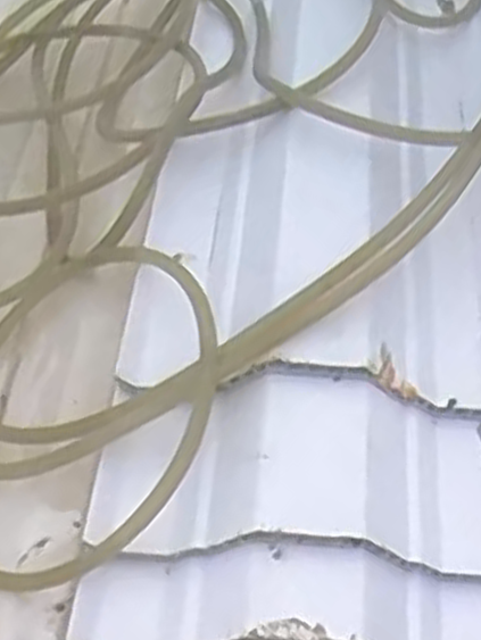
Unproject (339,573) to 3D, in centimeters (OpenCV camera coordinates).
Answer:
(4.6, 11.8, 40.8)

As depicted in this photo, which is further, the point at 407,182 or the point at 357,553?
the point at 407,182

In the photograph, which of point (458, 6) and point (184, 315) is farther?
point (458, 6)

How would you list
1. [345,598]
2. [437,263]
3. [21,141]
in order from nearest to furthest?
[345,598] < [437,263] < [21,141]

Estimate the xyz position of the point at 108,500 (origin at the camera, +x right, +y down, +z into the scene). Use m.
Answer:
(-0.066, 0.092, 0.453)

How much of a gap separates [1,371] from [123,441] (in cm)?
15.0

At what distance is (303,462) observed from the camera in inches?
17.26

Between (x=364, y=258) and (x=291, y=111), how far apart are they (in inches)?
5.55

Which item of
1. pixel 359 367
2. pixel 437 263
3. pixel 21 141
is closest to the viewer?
pixel 359 367

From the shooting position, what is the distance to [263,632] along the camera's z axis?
0.39 meters

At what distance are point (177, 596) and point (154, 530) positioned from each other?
35mm

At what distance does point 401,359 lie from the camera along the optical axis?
0.49m

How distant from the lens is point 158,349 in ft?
1.63

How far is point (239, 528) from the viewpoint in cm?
42.3

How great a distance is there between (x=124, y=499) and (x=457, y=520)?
0.17 meters

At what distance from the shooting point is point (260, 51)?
26.66 inches

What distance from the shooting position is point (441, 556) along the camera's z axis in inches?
17.12

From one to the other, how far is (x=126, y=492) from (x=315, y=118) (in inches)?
10.67

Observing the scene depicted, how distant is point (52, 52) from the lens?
72.2 cm

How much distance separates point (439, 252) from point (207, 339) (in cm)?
16.6

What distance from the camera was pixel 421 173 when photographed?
59.1 centimetres

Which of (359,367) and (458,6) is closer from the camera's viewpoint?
(359,367)

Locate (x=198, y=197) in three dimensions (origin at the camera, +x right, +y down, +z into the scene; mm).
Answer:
(-26, -79, 593)
